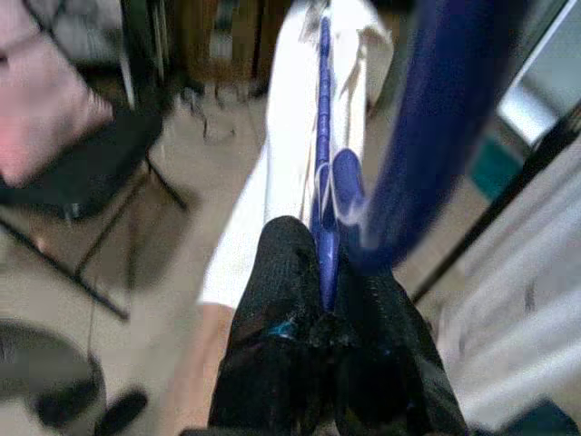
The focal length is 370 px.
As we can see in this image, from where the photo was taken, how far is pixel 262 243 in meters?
0.079

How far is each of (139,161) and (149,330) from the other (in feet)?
1.392

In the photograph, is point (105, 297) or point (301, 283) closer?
point (301, 283)

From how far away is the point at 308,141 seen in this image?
13.4 centimetres

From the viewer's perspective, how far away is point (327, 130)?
0.129m

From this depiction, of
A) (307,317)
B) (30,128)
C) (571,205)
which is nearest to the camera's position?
(307,317)

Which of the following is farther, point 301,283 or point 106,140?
point 106,140

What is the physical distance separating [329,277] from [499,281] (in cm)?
61.4

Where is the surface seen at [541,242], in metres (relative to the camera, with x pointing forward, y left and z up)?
(0.521, -0.364, -0.038)

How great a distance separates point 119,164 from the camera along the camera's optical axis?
826mm

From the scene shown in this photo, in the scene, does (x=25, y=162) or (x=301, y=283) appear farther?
(x=25, y=162)

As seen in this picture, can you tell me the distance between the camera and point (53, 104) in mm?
769

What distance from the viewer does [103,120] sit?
2.920 feet

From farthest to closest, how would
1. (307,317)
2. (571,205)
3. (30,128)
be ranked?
(30,128) > (571,205) > (307,317)

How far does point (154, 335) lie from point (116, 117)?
1.807 ft

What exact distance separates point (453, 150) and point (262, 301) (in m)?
0.042

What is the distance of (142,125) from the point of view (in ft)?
2.936

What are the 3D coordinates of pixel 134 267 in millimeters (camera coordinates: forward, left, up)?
(1041, 438, -148)

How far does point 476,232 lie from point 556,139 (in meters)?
0.200

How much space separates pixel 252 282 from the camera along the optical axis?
0.070m

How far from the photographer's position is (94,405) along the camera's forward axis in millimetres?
565

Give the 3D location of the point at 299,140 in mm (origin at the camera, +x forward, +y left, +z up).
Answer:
(134, -4, 28)

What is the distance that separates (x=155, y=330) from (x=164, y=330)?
0.074ft
